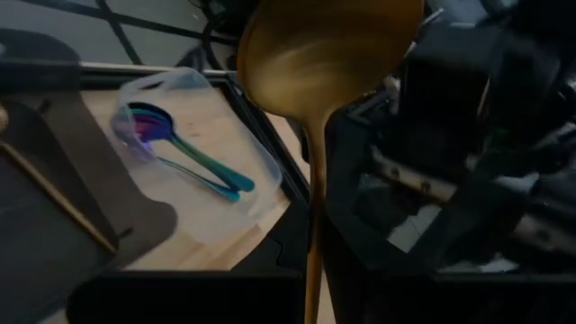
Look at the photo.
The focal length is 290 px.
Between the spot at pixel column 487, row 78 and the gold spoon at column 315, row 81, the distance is 10.2 cm.
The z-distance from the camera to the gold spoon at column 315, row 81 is 10.7 cm.
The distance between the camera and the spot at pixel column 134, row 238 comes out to 26.5 cm.
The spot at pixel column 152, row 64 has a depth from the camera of 170.8 cm.
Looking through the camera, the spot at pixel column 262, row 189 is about 51.0 cm away.
